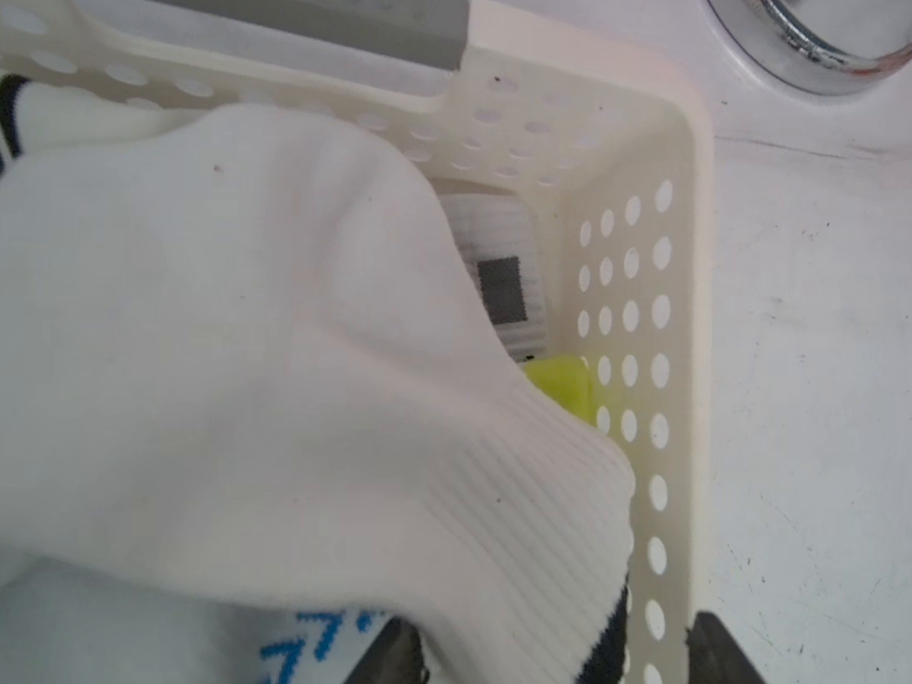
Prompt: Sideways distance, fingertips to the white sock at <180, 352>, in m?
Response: left: 0.06 meters

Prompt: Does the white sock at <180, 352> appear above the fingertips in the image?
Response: yes

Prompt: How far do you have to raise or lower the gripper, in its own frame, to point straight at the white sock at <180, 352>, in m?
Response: up: 0.04 meters

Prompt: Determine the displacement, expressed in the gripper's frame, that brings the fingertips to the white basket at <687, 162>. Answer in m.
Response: right: 0.04 meters, up: 0.06 meters, forward: 0.08 meters

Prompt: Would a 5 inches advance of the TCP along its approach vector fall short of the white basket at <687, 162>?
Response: no

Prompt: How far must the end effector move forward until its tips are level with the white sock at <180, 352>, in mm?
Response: 22 millimeters

